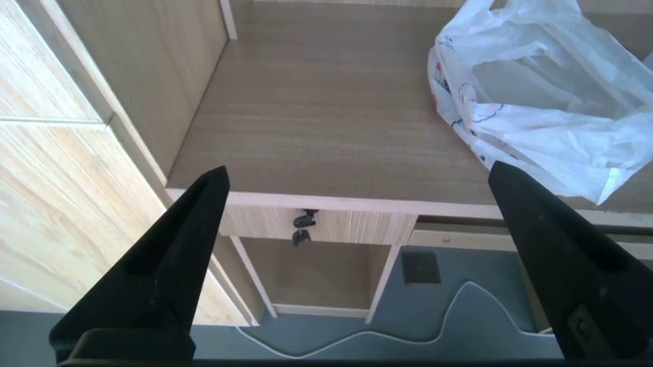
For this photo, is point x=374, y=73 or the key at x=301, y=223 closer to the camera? The key at x=301, y=223 sits closer.
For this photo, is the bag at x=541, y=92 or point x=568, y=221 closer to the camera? Point x=568, y=221 sits closer.
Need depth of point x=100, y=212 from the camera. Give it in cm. 43.8 cm.
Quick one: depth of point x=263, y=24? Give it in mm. Maybe 610 mm.
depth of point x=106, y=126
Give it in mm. Roughly 313 mm from the viewpoint.
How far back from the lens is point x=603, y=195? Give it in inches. 14.2 in from the camera.
